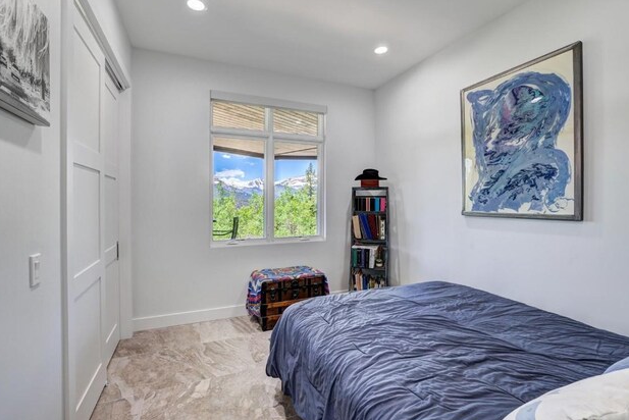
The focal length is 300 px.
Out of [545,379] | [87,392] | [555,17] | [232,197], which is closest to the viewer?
[545,379]

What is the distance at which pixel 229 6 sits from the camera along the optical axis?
2459 mm

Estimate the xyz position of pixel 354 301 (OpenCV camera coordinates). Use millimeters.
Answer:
(280, 640, 2140)

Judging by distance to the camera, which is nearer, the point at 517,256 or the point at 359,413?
the point at 359,413

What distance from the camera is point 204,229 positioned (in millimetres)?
3408

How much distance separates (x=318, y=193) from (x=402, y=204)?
1096 millimetres

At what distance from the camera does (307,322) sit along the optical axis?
181cm

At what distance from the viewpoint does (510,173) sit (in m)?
2.47

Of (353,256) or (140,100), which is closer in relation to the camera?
(140,100)

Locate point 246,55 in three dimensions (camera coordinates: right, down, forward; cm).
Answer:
(-74, -167, 327)

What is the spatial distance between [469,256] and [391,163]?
1.57 meters

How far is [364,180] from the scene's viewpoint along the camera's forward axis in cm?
390

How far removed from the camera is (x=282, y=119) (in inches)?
153

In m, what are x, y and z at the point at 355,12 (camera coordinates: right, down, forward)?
(0.35, -1.67, 2.55)

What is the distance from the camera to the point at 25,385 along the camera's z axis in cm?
106

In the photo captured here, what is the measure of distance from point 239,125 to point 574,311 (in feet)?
11.7

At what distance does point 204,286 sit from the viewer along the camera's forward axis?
341cm

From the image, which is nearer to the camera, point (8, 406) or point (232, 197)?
point (8, 406)

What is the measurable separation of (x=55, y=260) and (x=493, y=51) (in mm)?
3411

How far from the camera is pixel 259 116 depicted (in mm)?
3774

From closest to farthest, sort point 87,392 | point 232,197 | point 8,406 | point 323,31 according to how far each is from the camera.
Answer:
1. point 8,406
2. point 87,392
3. point 323,31
4. point 232,197

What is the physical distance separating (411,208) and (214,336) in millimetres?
2566

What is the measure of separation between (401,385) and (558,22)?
8.82 ft
